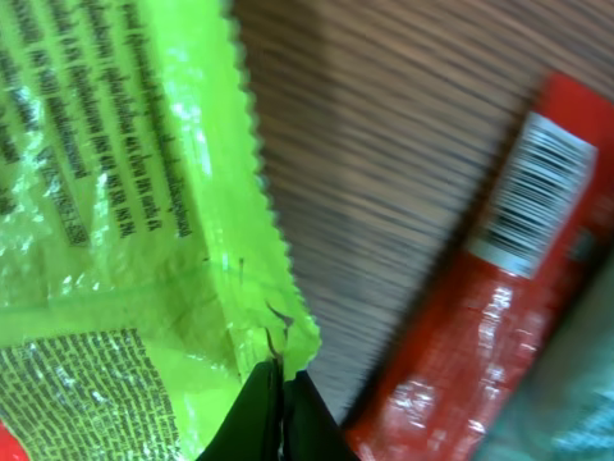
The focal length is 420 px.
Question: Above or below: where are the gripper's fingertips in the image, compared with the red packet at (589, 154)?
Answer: below

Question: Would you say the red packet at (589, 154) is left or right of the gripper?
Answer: right

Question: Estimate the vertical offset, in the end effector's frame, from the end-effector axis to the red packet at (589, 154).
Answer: up 48 mm

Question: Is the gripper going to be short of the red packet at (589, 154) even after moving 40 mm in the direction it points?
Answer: nope

